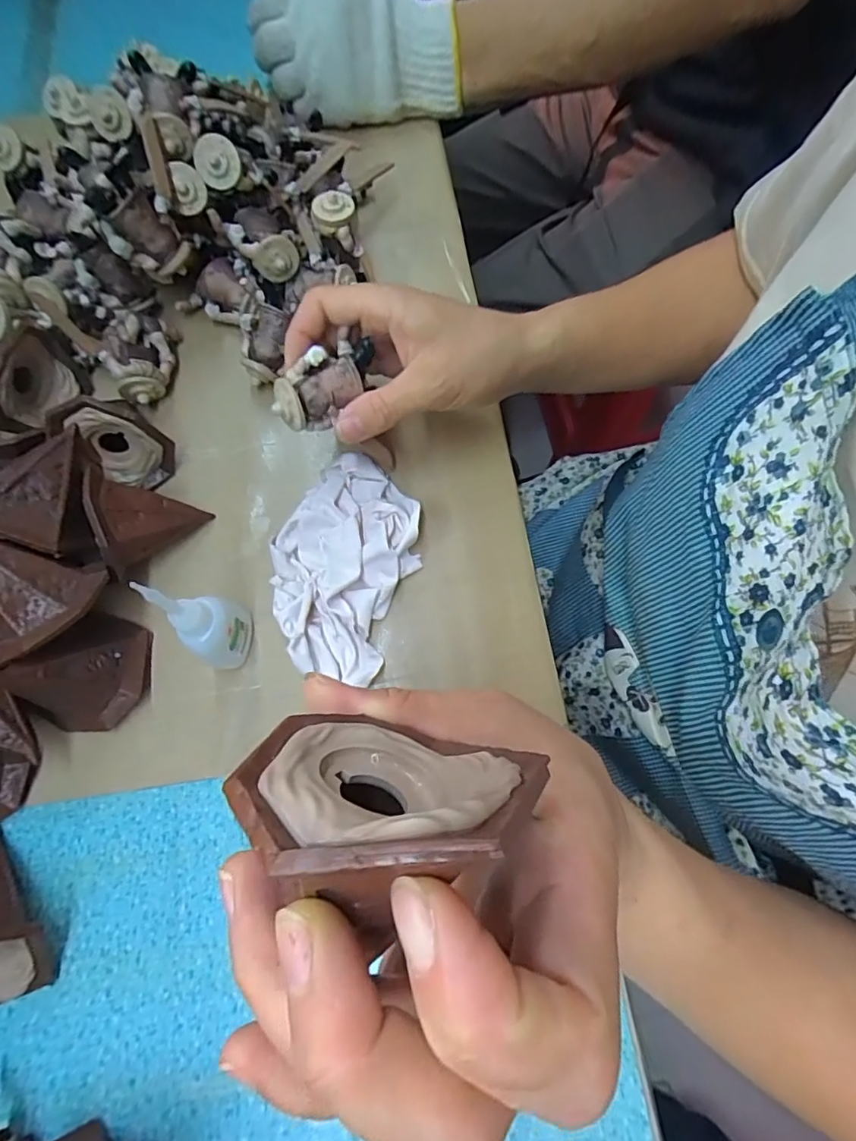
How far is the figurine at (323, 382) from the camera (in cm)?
28.5
